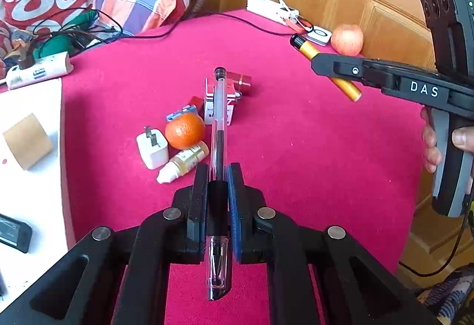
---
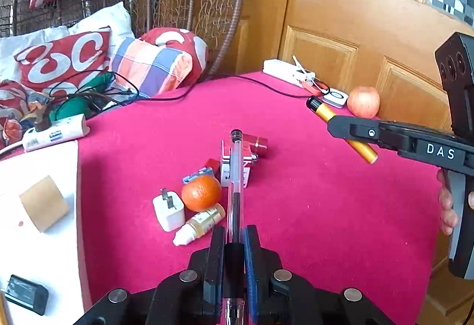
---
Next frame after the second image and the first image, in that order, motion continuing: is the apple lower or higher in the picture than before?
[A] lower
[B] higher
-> B
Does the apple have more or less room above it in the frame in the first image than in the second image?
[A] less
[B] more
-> A
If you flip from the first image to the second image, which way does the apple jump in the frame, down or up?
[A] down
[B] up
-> A
